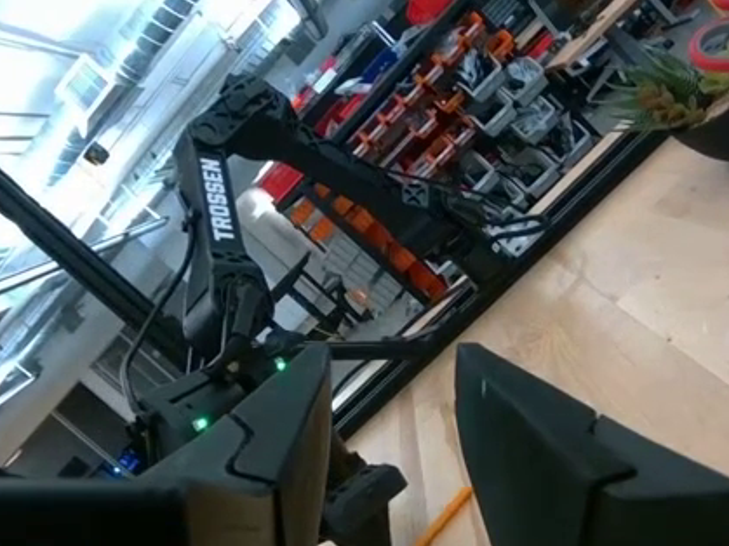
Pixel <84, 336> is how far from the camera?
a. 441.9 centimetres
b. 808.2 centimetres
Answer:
a.
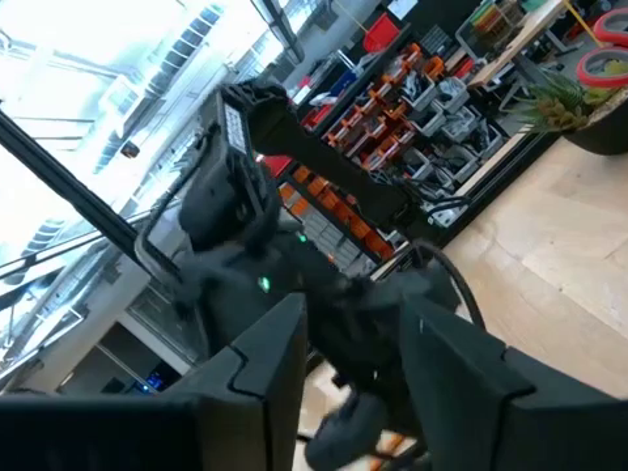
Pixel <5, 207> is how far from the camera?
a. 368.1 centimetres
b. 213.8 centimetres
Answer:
a.
